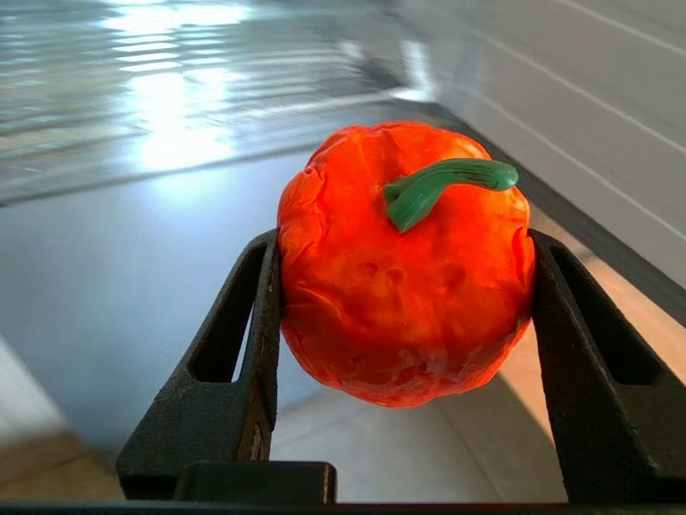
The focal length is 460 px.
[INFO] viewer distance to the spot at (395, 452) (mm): 1033
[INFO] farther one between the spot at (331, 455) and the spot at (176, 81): spot at (331, 455)
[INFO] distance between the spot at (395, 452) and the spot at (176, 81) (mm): 873
